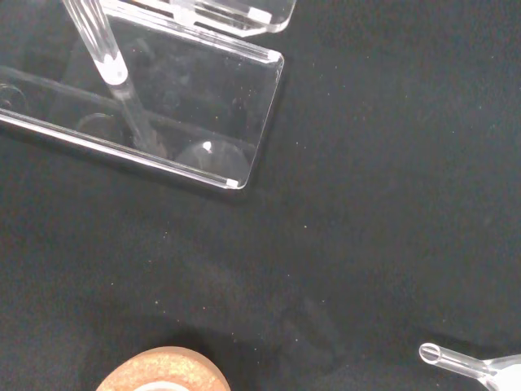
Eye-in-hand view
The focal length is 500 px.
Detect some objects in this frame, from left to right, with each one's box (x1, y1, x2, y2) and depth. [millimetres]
1. clear plastic case: [0, 0, 283, 189], 317 mm
2. clear glass tube: [63, 0, 129, 86], 245 mm
3. brown tape roll: [97, 347, 230, 391], 263 mm

